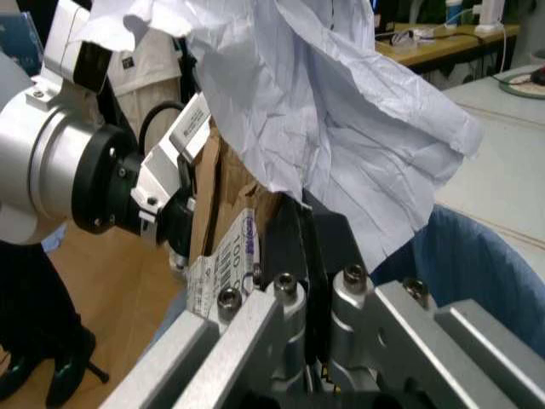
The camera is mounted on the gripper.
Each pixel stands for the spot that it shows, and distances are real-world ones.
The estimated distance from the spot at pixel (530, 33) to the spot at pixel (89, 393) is 12 ft.
